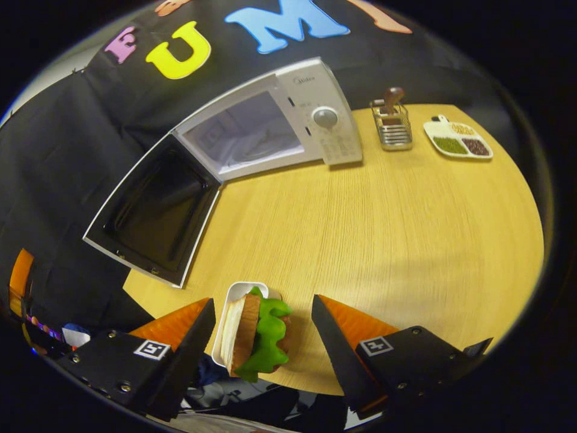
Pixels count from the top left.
### am i right that the surface at (x=358, y=345) is further from camera than the surface at (x=315, y=79)
no

### what is distance of the surface at (x=190, y=103) to the camera
Say it as you would aloud.
sixty-one centimetres

### What distance separates the surface at (x=136, y=266) from the camera? Say it as you would aloud.
twenty-five centimetres

